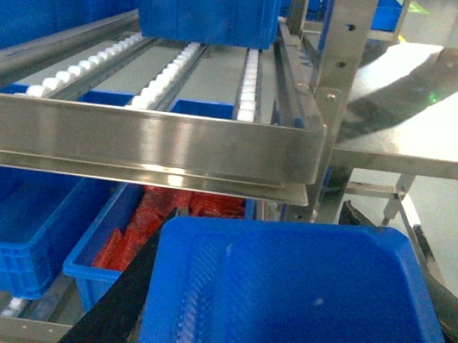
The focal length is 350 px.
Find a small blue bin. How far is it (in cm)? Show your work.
Pixel: (296, 291)
Endpoints: (151, 280), (423, 280)
Span in pixels = 423 − 151 = 272 px
Real span ≈ 4.9 cm
Depth = focal length × real span ÷ span in pixels = 350 × 4.9 ÷ 272 = 6.3 cm
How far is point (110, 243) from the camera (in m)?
0.793
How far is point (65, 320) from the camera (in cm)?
71.5
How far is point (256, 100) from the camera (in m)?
0.513
